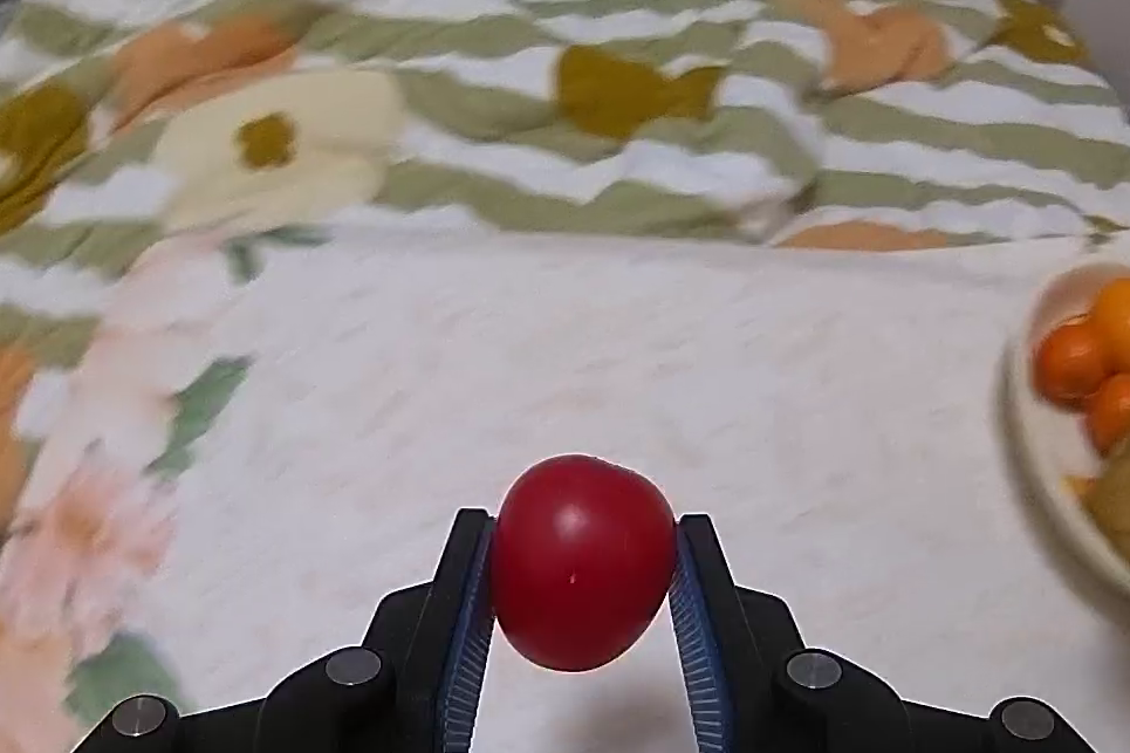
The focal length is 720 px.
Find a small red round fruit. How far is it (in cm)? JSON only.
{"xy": [587, 533], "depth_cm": 10.3}
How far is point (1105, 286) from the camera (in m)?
0.288
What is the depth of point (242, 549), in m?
0.258
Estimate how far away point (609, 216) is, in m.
0.558
